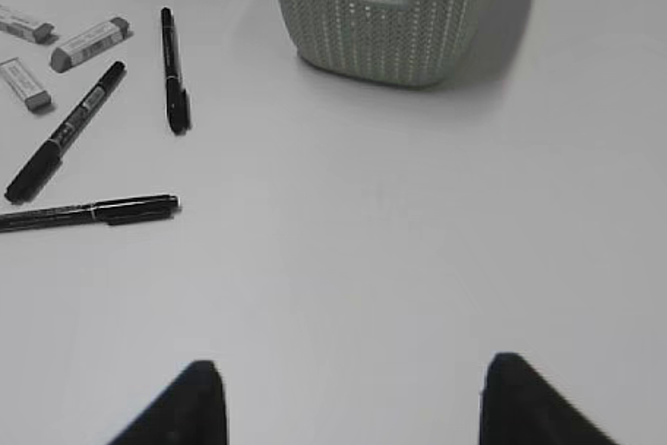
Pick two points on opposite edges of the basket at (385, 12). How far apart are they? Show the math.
True span ≈ 13.4 cm
Edge pixels: (283, 13), (480, 13)
Apparent span = 480 - 283 = 197 px
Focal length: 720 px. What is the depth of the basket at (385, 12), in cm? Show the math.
Depth = focal length * true span / apparent span = 720 * 13.4 / 197 = 49.0 cm
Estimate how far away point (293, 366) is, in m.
0.38
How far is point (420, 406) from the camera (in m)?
0.36
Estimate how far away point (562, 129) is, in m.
0.49
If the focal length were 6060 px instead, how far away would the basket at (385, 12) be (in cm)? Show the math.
Depth = focal length * true span / apparent span = 6060 * 13.4 / 197 = 412.2 cm
